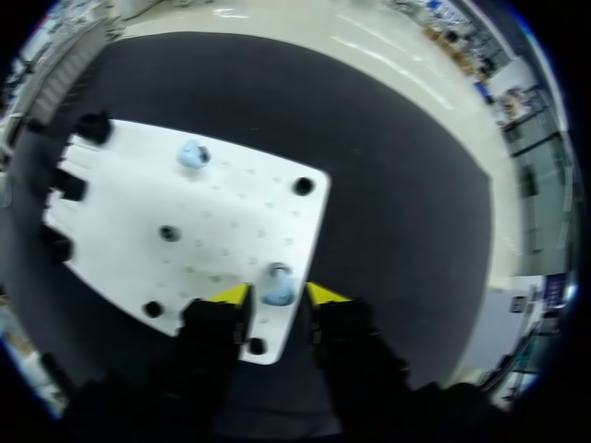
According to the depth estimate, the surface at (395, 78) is 0.209 m from the camera.
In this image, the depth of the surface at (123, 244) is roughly 0.114 m.
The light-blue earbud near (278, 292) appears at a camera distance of 0.098 m.
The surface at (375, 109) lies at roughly 0.184 m from the camera.
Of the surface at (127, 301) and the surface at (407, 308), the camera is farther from the surface at (407, 308).
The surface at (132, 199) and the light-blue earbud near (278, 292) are 0.131 m apart.
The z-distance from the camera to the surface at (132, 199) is 0.121 m.
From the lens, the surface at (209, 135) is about 0.145 m away.
